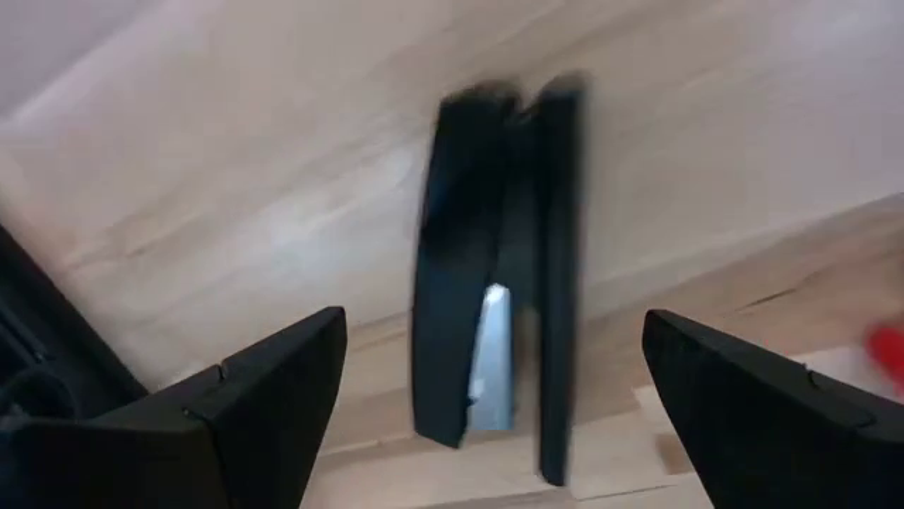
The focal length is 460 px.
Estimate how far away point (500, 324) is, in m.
0.133
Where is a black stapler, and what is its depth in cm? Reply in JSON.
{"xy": [497, 246], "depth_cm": 12.0}
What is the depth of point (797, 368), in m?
0.075
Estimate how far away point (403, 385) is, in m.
0.189
